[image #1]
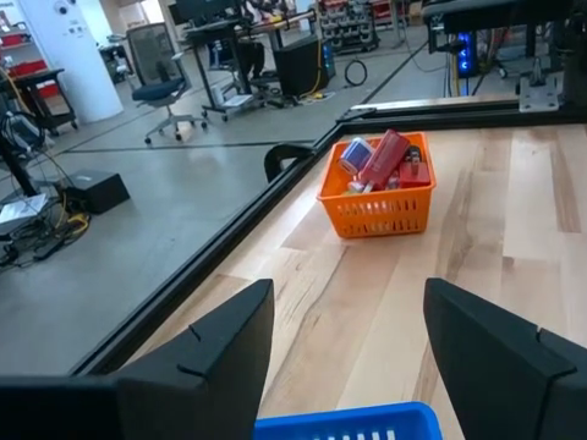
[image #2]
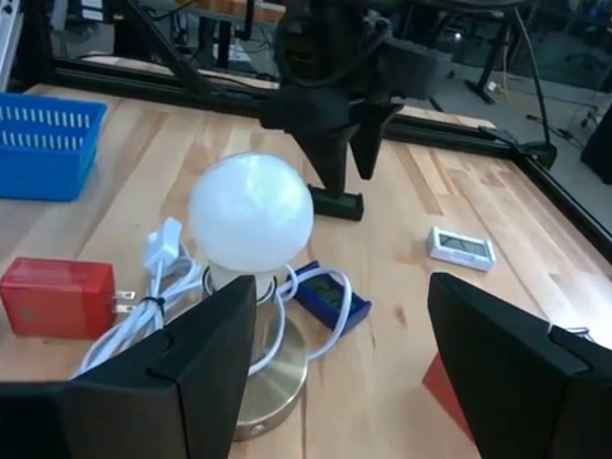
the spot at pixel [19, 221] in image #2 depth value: 1.2 feet.
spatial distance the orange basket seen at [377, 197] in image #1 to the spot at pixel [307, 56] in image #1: 13.1 feet.
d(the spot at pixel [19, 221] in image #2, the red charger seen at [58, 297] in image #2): 0.5 feet.
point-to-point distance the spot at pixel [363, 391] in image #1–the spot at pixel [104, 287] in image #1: 6.8 feet.
